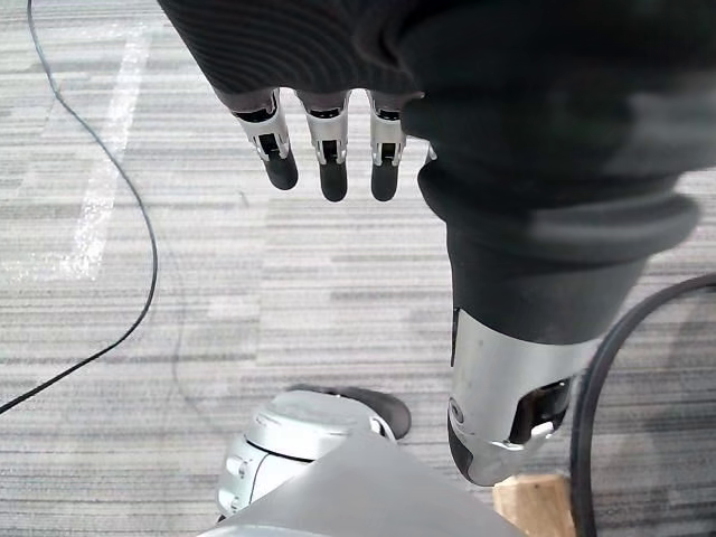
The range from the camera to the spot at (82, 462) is 484 mm.
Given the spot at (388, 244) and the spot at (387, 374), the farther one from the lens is the spot at (388, 244).
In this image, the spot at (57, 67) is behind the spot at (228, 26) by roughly 667 mm.
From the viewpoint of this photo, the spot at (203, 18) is 70 mm away.
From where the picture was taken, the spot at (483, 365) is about 91 mm away.
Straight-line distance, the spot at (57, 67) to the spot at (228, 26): 1024 mm.
